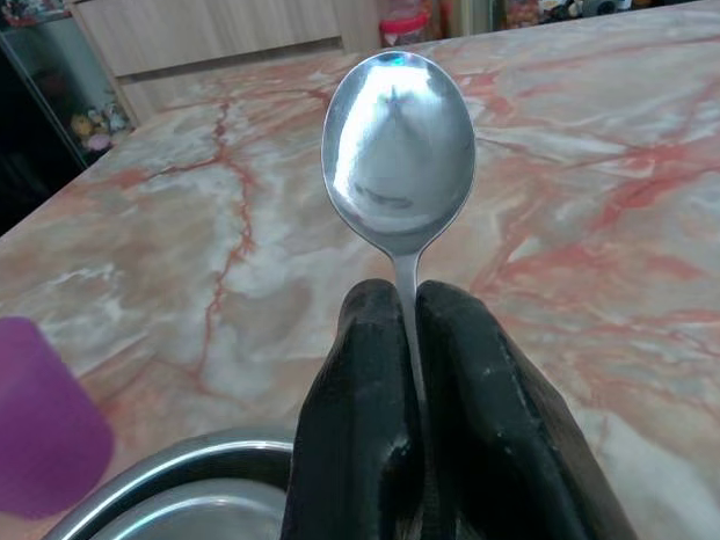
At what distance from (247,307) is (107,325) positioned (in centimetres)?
11.0

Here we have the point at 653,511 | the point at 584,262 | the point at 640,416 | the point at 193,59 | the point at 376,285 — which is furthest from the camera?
the point at 193,59

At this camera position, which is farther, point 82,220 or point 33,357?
point 82,220

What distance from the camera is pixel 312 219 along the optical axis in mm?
386

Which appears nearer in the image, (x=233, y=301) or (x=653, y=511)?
(x=653, y=511)

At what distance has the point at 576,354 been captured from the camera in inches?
9.43

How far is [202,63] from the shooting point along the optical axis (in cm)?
95.0

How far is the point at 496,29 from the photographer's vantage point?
100.9 cm

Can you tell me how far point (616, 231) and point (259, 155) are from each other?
36.3 centimetres

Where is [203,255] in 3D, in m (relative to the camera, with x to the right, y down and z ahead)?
(-0.130, -0.013, 0.381)

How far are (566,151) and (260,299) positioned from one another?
279mm

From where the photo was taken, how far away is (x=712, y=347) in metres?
0.227

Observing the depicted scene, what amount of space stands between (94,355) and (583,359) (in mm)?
306

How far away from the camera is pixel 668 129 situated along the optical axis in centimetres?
38.2

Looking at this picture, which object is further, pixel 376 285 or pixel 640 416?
pixel 640 416

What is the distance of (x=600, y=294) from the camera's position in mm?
266

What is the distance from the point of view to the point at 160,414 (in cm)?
26.5

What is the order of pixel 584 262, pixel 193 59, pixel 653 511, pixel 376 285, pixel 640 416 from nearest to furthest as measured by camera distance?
pixel 376 285
pixel 653 511
pixel 640 416
pixel 584 262
pixel 193 59

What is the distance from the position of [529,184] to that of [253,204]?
241 millimetres

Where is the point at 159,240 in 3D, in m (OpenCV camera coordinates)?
(-0.181, -0.027, 0.415)

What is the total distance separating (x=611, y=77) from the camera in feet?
1.564

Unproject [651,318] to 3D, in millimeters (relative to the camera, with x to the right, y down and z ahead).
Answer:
(154, 25, 247)

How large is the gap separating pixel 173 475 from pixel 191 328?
0.470 feet
